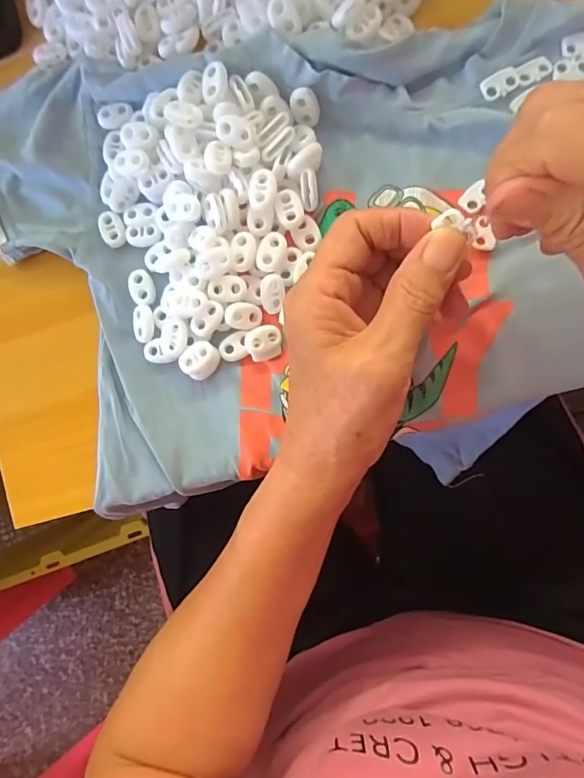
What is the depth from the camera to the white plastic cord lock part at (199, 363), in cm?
27.2
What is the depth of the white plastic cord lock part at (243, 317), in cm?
26.4
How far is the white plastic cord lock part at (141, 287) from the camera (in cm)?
28.1
